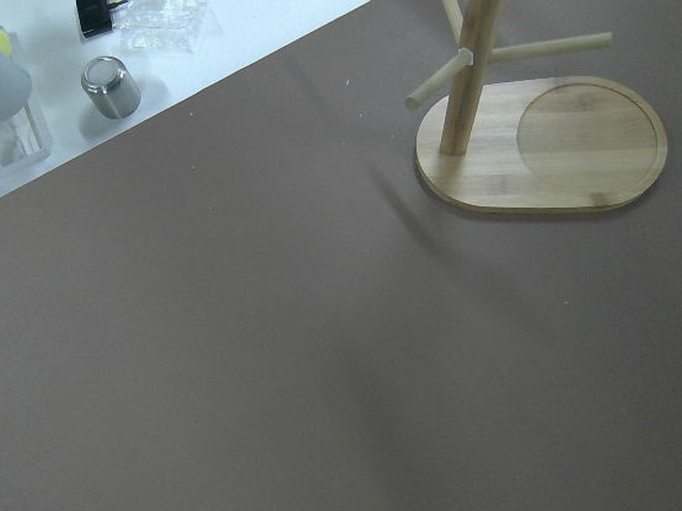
the metal tin at (111, 86), width
Measure in meters. Just the number.
=> 0.056
Depth to the metal tin at (111, 86), please. Measure in meters. Just the number.
=> 0.674
